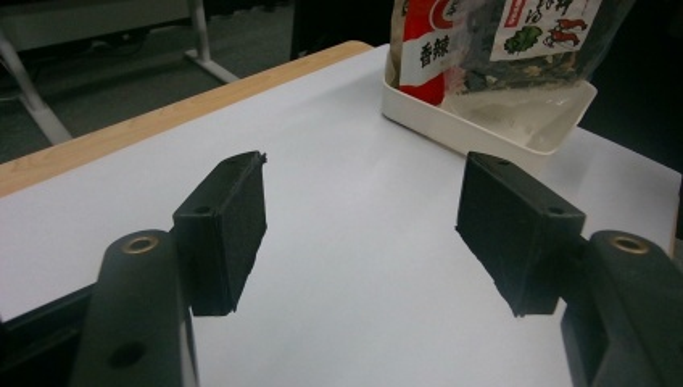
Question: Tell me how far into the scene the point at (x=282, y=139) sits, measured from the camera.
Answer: 42.5 centimeters

